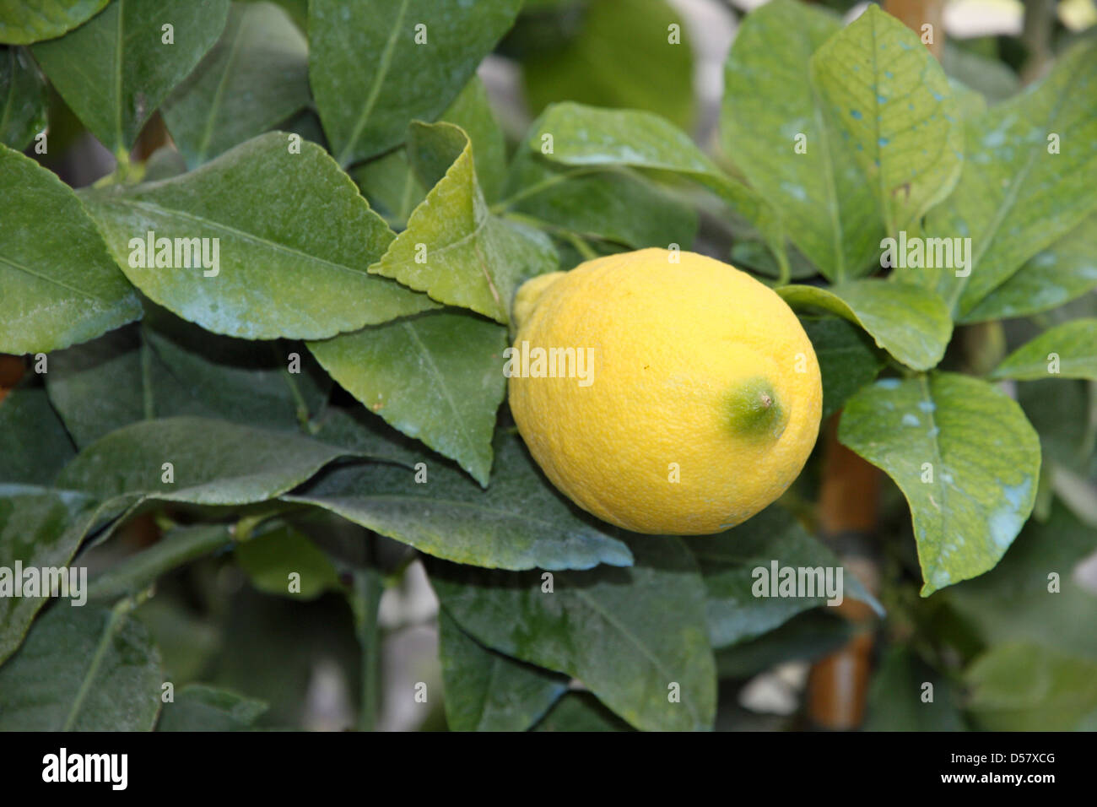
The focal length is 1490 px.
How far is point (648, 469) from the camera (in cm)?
33.2
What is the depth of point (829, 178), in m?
0.430
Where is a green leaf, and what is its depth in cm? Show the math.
Location: (259, 244)
Endpoints: (88, 204), (434, 306)
Size in the image = √((434 - 88)² + (306 - 204)²) = 361 px
Actual size ≈ 8.7 cm
Depth = focal length × actual size / size in the image = 1490 × 8.7 / 361 = 35.9 cm
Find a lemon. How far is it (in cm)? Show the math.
Location: (664, 390)
Endpoints: (519, 331), (811, 449)
Size in the image = √((811 - 519)² + (449 - 331)²) = 315 px
Actual size ≈ 7.1 cm
Depth = focal length × actual size / size in the image = 1490 × 7.1 / 315 = 33.6 cm
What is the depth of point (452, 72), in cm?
40.9
